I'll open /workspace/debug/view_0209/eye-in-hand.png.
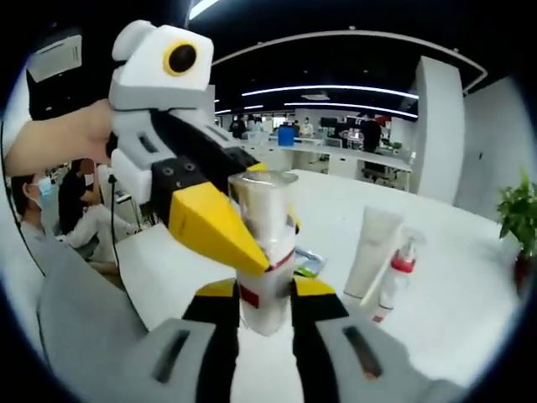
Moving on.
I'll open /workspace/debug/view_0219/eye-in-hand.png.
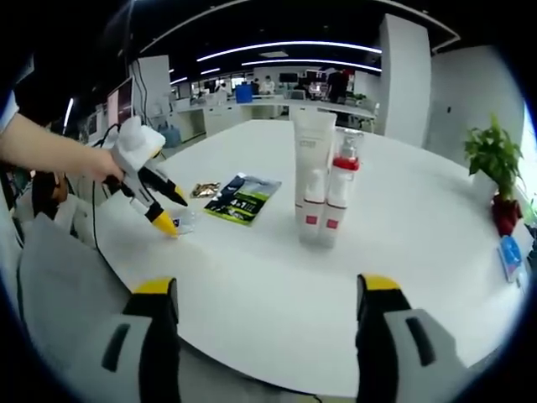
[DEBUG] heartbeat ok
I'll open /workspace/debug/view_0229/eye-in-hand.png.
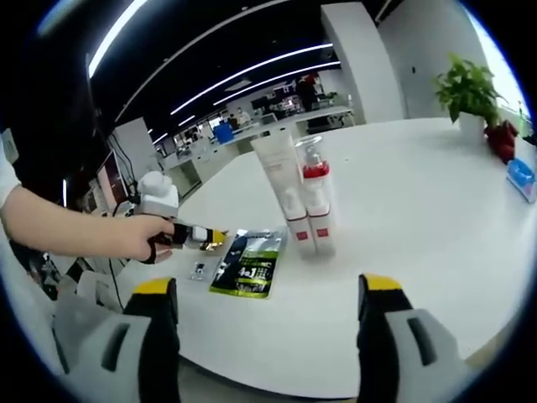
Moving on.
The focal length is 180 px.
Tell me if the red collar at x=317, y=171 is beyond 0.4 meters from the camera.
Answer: no
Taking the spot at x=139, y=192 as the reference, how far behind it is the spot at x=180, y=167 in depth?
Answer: about 3.348 meters
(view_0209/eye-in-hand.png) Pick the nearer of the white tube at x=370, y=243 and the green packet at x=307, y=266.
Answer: the white tube
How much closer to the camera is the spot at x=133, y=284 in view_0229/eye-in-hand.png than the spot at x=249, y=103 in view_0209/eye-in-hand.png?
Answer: 5.032 meters
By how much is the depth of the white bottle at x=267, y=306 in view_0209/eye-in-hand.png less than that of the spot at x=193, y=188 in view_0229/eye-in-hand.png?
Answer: 3.672 meters
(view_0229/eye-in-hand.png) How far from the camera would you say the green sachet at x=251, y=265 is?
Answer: about 0.291 meters
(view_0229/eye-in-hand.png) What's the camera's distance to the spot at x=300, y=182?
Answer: about 0.251 meters
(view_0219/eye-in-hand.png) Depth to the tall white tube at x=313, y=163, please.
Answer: about 0.239 meters
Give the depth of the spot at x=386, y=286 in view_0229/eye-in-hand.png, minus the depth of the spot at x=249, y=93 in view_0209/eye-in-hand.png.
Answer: -4.761 meters
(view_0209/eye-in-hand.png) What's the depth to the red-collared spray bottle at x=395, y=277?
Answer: about 0.165 meters
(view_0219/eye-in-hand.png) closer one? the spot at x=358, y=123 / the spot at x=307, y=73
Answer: the spot at x=358, y=123
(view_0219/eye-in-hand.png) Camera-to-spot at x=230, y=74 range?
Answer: about 4.513 meters
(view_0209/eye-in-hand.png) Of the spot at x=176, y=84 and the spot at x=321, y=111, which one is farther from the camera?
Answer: the spot at x=321, y=111
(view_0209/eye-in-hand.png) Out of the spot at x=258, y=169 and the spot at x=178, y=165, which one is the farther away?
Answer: the spot at x=258, y=169
